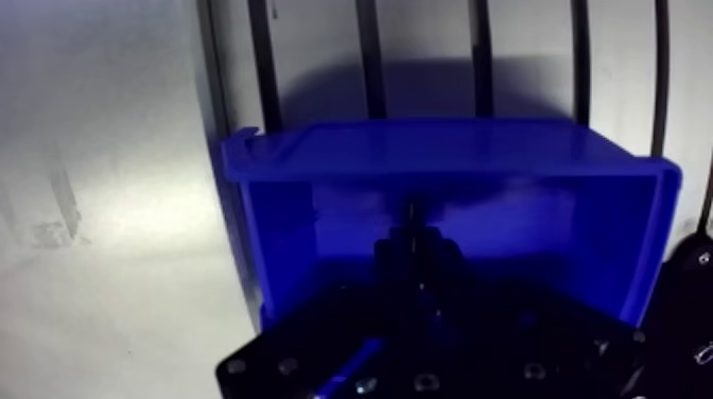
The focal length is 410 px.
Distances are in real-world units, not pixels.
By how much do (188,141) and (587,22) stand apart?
20.1 centimetres

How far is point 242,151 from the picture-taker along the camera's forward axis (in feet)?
0.48

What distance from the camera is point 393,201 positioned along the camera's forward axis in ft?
0.65

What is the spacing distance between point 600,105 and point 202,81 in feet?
0.63

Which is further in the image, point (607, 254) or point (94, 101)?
point (94, 101)

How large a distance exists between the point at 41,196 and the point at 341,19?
223 mm

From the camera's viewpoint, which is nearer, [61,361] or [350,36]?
[350,36]

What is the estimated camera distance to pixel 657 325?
198 mm

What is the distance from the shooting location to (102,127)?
19.3 cm

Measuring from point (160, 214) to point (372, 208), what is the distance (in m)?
0.12

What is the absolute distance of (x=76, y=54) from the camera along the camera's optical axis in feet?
0.58

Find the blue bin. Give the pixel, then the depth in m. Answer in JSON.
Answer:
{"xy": [446, 151], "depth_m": 0.128}

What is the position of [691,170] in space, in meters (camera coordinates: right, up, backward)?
(0.196, 0.019, -0.165)

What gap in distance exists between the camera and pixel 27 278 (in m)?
0.26

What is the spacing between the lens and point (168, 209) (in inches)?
8.17

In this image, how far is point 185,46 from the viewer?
170 millimetres

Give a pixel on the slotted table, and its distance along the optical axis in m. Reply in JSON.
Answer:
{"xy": [106, 159], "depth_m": 0.201}

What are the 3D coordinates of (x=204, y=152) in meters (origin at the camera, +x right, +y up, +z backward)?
(-0.067, 0.025, -0.191)

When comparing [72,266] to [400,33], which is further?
[72,266]
